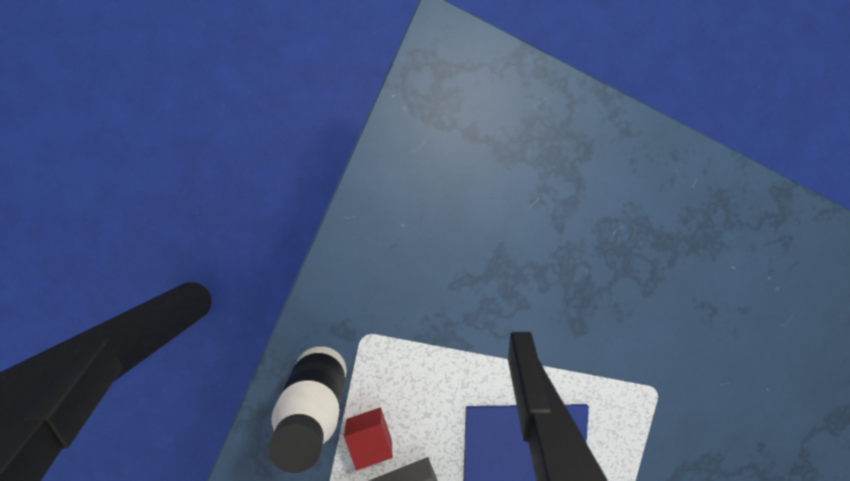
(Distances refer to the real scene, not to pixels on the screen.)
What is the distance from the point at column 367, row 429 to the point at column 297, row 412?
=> 97 mm
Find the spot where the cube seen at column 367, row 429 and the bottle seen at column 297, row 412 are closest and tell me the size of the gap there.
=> 25 mm
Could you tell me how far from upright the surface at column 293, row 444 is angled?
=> 90°
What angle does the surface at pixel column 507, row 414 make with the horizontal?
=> 0°
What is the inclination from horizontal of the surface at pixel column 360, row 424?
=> 90°
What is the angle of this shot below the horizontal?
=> 82°
